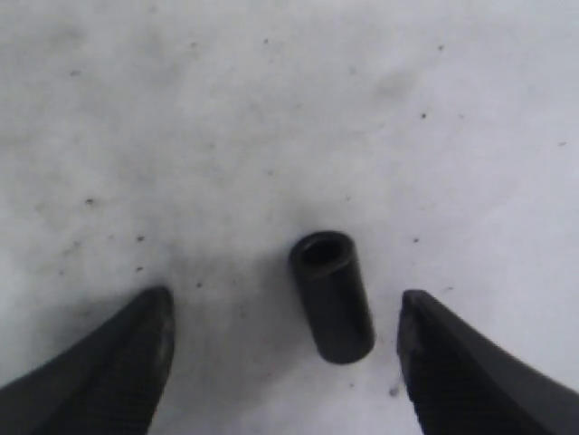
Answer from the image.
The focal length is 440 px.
Measure the width of the sleeve from the image.
Answer:
1.9 centimeters
What's the range from the camera to the sleeve?
A) 25.2 centimeters B) 12.0 centimeters
Answer:
B) 12.0 centimeters
Find the depth of the white bench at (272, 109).
A) 6.6 centimeters B) 4.1 centimeters C) 10.4 centimeters
Answer:
C) 10.4 centimeters
